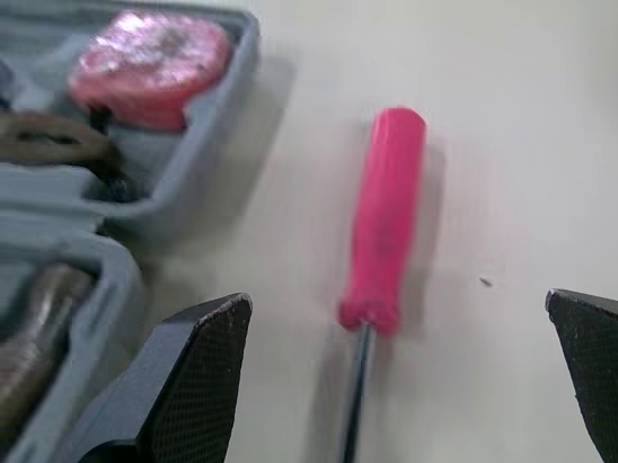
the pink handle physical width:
0.02m
